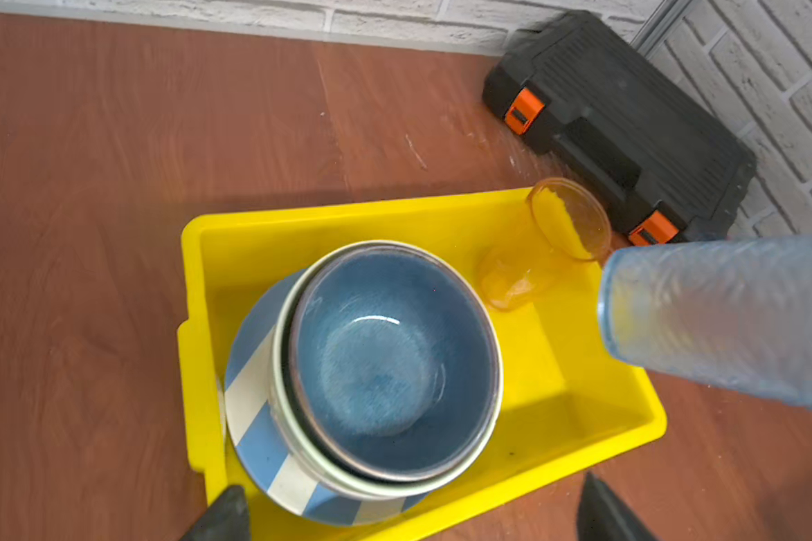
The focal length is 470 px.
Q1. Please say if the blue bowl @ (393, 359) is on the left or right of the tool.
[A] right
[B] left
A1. B

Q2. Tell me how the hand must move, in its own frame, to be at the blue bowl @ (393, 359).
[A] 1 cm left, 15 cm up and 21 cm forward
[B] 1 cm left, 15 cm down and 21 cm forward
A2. B

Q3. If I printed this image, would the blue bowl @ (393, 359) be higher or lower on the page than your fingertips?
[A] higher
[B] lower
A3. A

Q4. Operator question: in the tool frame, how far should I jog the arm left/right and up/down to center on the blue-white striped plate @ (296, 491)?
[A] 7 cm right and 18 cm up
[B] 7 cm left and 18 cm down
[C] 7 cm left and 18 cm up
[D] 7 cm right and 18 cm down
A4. B

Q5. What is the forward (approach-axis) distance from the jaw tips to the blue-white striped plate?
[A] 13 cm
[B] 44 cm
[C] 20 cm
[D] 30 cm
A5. A

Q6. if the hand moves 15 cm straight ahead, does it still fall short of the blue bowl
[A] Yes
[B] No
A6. A

